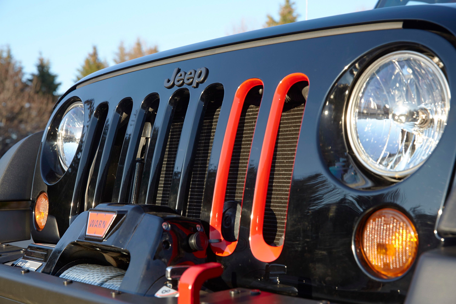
1. How far back from the round headlight at x=397, y=113 is the grille slot at x=283, y=166 along the optical axis?
~15.4 centimeters.
2. How far back from point x=393, y=80 is the jeep logo emblem at x=186, y=78 along the optical axis?
~25.2 centimeters.
3. How far back from the orange turn signal lens at x=387, y=243 is point x=126, y=245 along the optical axis?
~13.1 centimeters.
4. What's the distance to point x=315, y=86 from the camera position?
~91.9 centimeters.
5. Give me the depth of point x=306, y=55.
~95.0 centimeters.
6. Give an estimate of the distance between the grille slot at x=283, y=166 and the jeep logo emblem at x=186, y=78.
~25.4 centimeters.
